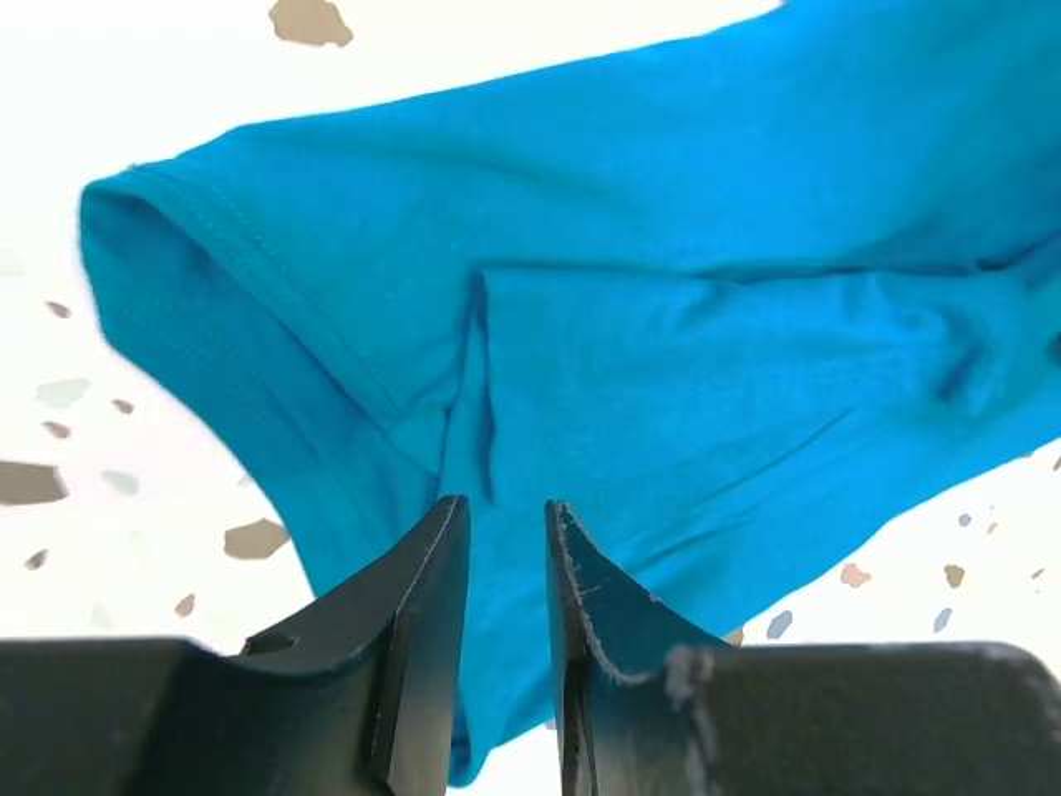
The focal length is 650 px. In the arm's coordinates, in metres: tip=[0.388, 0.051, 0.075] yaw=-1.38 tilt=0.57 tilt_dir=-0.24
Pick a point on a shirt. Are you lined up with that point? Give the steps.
Shirt: pixel (697, 332)
Spot straight below the gripper: (463, 420)
Gap right in the image ~ 0.079 m
Gap up in the image ~ 0.024 m
Image right, in the arm's axes = (cos(yaw), sin(yaw)) = (cos(-1.38), sin(-1.38)) = (0.190, -0.982)
Image up, in the arm's axes = (-sin(yaw), cos(yaw)) = (0.982, 0.190)
Move = gap right * image right + gap up * image up = 0.079 * (0.190, -0.982) + 0.024 * (0.982, 0.190) = (0.039, -0.073) m
New position = tip + move = (0.388, 0.051) + (0.039, -0.073) = (0.427, -0.022) m
Length of the move = sqrt(0.039**2 + (-0.073)**2) = 0.083 m
Lined up (within 0.02 m)? 0.083 >= 0.02, so no
